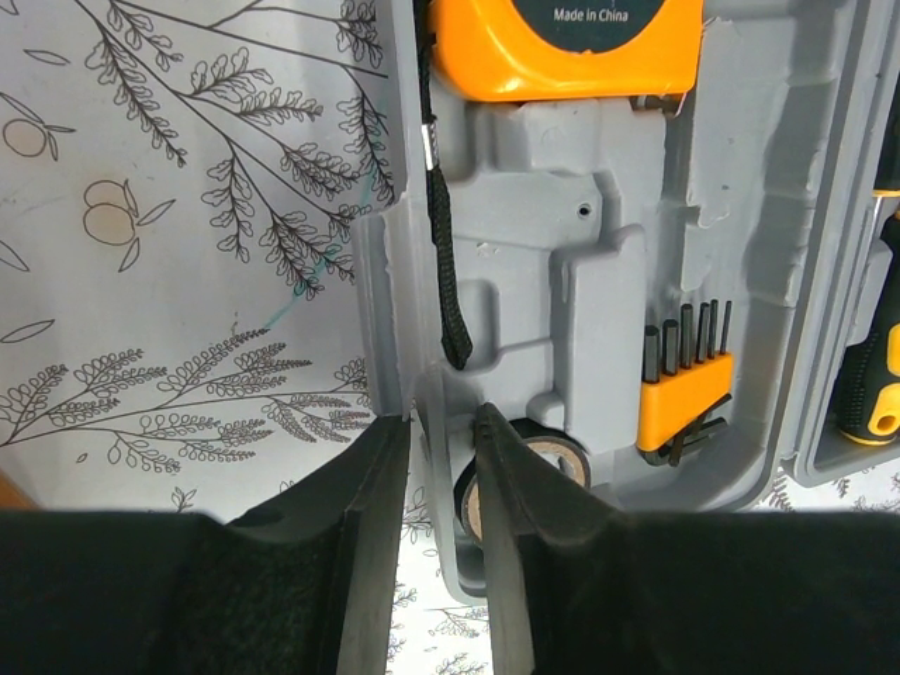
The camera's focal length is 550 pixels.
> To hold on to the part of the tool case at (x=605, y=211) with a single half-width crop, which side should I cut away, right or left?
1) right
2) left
2
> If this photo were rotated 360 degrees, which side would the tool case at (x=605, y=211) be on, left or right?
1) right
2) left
1
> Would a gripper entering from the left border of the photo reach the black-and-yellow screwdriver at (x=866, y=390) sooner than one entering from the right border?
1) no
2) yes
1
